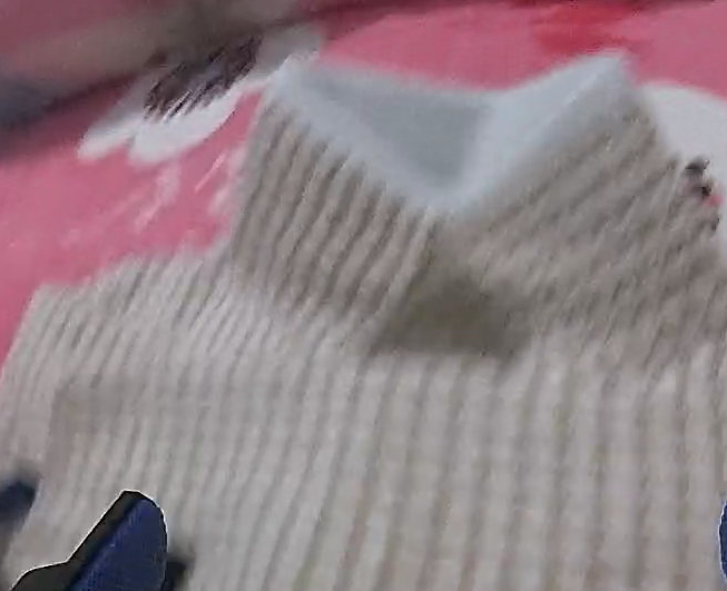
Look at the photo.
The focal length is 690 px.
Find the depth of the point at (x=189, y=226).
16.9 inches
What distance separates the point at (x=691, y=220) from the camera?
8.3 inches
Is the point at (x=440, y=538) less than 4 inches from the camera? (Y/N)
N
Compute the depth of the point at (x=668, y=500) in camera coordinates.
7.1 inches
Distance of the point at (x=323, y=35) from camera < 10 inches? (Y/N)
N
